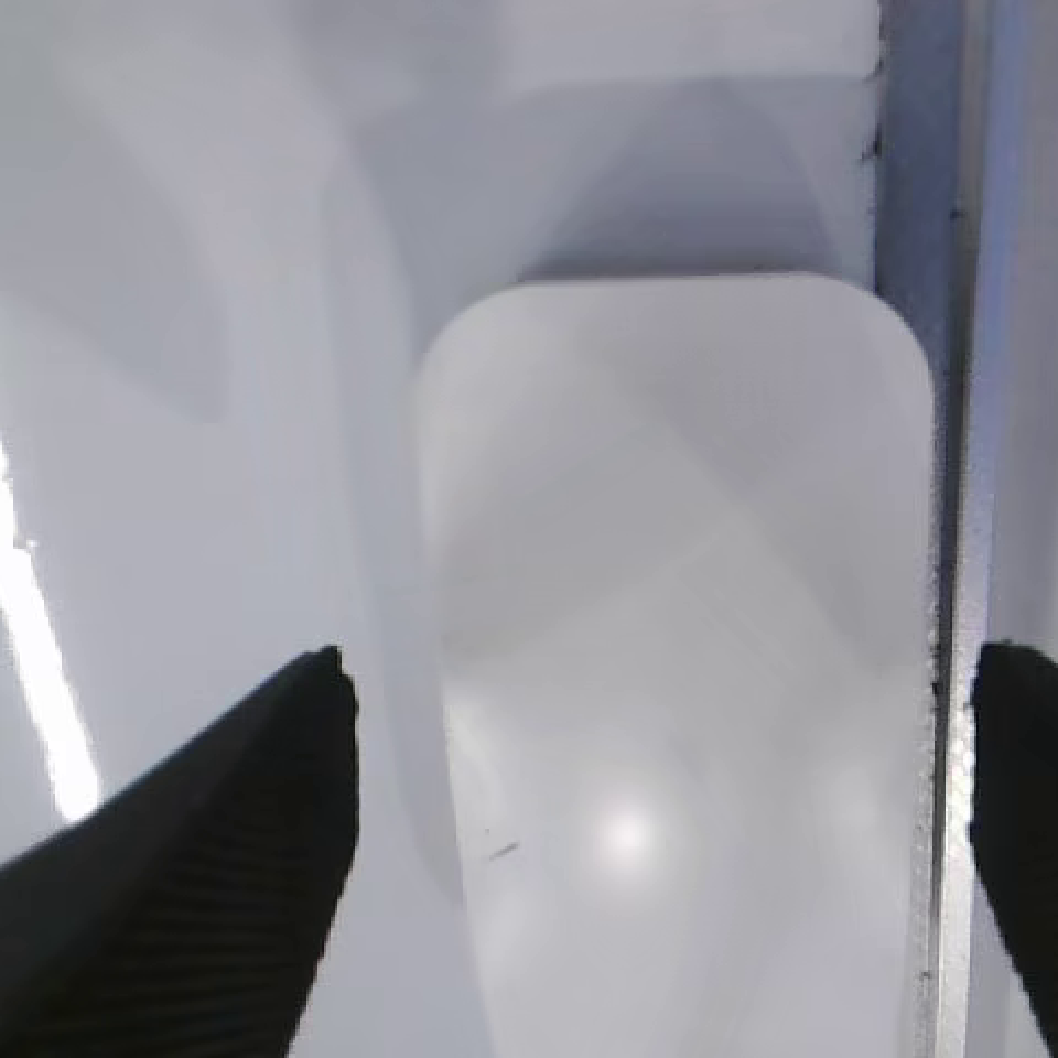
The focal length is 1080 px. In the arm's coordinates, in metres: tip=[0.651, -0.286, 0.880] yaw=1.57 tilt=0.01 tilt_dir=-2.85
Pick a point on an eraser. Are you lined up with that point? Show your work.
Eraser: at (668, 439)
Where the gripper would land: (657, 599)
Gap right in the image ≈ 0.001 m
Gap up in the image ≈ 0.023 m
Image right, in the arm's axes = (cos(yaw), sin(yaw)) = (cos(1.57), sin(1.57)) = (0.001, 1.000)
Image up, in the arm's axes = (-sin(yaw), cos(yaw)) = (-1.000, 0.001)
Move = gap right × image right + gap up × image up = 0.001 × (0.001, 1.000) + 0.023 × (-1.000, 0.001) = (-0.023, 0.001) m
Target = tip + move = (0.651, -0.286) + (-0.023, 0.001) = (0.628, -0.285) m
Distance to move = √((-0.023)² + 0.001²) = 0.023 m
Lined up (within 0.02 m)? 0.023 ≥ 0.02, so no
